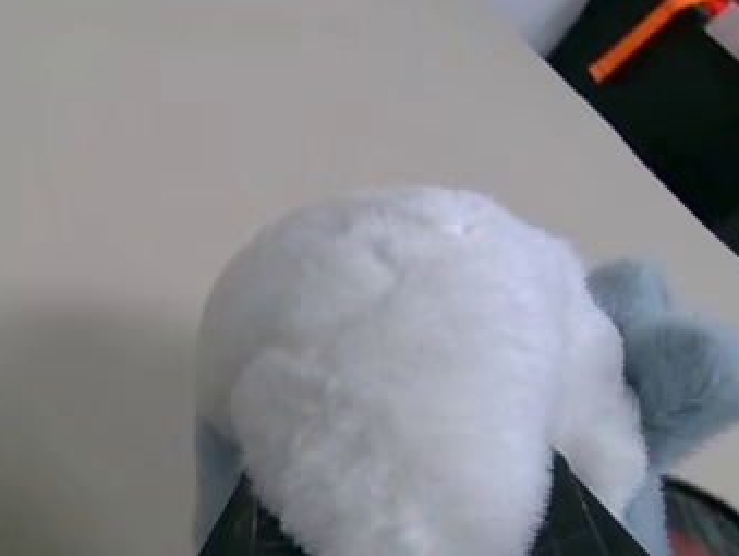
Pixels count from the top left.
Where along the depth axis is point (280, 382), counting from the camera? Give it in centimeters. -> 7.4
Depth of the fluffy white-and-bluish plush charm seen at (421, 369) from the viewer? Give it in centimeters. Write "missing" for anything that's not in the picture. -> 7.1
